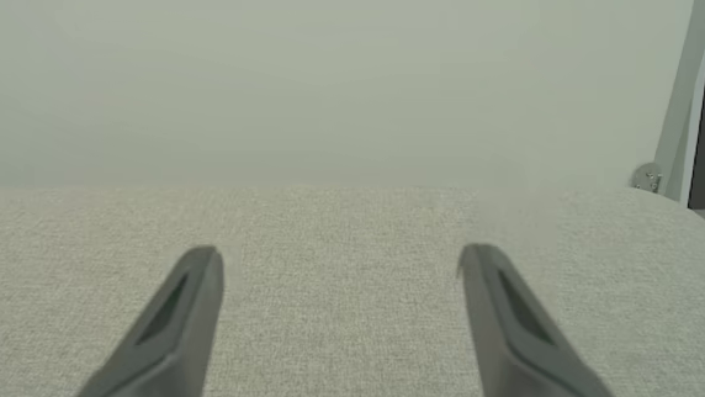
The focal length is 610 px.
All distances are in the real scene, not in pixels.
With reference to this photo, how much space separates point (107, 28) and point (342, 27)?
0.280m

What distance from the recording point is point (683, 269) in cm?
38.1

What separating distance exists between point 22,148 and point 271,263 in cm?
58.7

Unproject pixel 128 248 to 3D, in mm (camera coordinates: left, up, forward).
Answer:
(140, -32, 375)

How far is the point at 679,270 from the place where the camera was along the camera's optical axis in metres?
0.378

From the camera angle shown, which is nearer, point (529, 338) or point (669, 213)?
point (529, 338)

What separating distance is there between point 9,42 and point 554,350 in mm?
808

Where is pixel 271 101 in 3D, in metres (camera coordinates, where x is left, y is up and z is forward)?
(0.101, 0.121, 0.767)

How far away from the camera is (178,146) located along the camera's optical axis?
793 millimetres

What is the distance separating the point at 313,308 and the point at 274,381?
5.6 cm

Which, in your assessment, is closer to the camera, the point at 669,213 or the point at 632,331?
the point at 632,331

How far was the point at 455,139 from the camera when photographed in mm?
797

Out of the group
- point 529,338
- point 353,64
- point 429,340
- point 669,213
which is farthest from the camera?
point 353,64

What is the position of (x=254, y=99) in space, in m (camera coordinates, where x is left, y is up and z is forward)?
(0.123, 0.124, 0.765)

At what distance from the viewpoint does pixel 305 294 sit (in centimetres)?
33.6

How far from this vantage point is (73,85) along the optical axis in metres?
0.751

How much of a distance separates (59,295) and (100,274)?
0.026m

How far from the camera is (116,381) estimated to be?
75 mm

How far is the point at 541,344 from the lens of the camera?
8.5 centimetres

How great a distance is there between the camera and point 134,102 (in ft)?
2.506

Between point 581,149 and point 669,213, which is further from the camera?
point 581,149

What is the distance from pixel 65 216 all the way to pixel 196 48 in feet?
1.224

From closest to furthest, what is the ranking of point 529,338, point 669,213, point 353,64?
point 529,338, point 669,213, point 353,64
